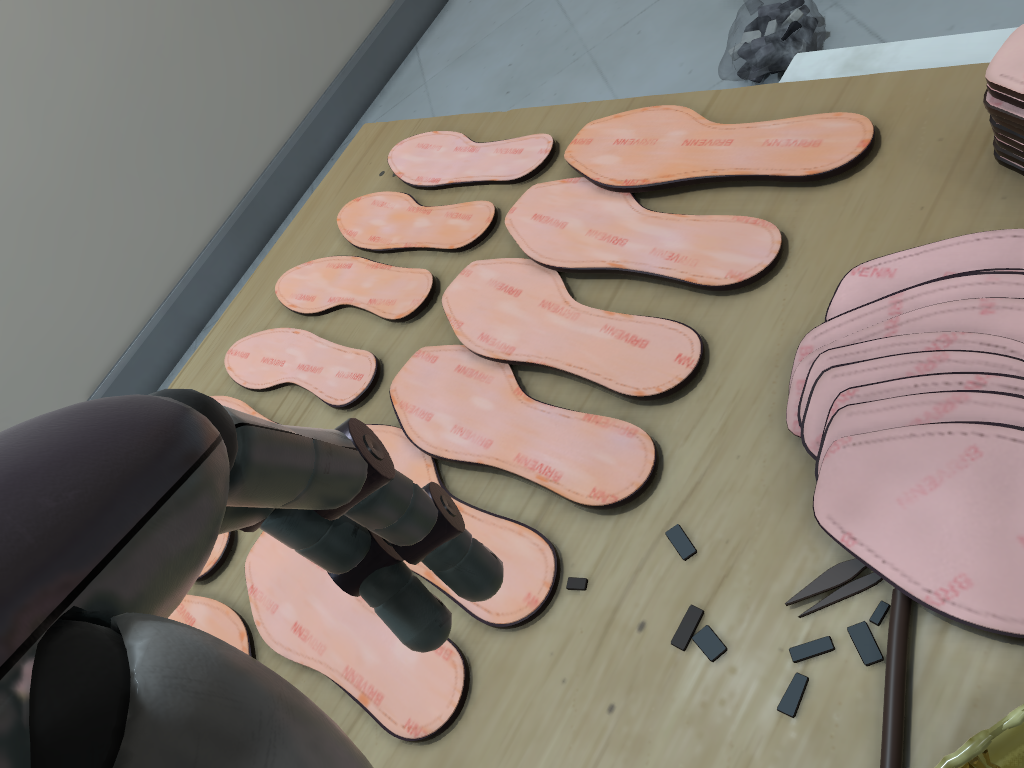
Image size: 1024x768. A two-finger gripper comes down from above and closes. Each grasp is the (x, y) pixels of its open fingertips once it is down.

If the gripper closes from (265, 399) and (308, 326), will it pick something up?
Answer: Yes

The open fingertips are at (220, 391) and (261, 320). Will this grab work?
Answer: No

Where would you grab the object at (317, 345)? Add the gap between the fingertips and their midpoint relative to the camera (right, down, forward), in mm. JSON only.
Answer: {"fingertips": [[277, 396], [320, 329]], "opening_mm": 70, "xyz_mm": [-186, -19, 762]}

